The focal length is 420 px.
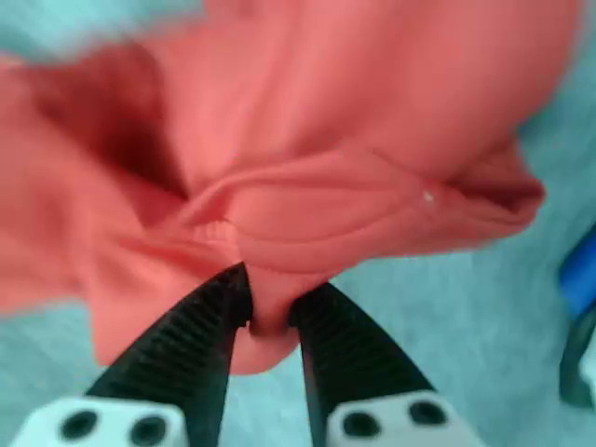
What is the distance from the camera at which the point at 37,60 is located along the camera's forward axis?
0.467 ft

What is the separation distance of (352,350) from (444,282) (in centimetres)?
9.6

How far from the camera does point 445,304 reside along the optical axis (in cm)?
18.4

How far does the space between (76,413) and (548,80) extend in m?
0.151

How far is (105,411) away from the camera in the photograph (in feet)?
0.243

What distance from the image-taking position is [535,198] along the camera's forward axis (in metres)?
0.152

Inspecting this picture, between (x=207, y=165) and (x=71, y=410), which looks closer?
(x=71, y=410)

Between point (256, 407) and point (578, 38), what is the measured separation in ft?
0.698

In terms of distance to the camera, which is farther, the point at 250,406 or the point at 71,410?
the point at 250,406

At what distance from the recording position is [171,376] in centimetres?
8.7

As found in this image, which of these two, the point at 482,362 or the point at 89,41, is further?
the point at 482,362

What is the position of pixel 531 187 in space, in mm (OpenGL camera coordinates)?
(84, 11, -149)

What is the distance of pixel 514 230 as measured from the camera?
16.1 centimetres

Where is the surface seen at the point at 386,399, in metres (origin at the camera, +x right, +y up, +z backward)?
(0.018, -0.034, -0.079)

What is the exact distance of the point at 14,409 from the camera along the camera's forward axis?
0.783 ft

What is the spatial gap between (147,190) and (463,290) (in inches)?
5.23

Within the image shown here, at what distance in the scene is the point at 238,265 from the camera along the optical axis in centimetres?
13.5

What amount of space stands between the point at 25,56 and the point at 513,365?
0.781 ft

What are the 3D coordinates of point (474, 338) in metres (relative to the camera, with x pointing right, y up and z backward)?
(0.083, -0.055, -0.193)

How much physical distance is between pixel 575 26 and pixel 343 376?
121 mm

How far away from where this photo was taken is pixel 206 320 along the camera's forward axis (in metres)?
0.105

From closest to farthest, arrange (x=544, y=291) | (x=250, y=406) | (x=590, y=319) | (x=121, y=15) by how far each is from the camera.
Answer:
(x=121, y=15) → (x=590, y=319) → (x=544, y=291) → (x=250, y=406)

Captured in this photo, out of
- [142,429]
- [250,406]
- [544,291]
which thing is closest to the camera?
[142,429]
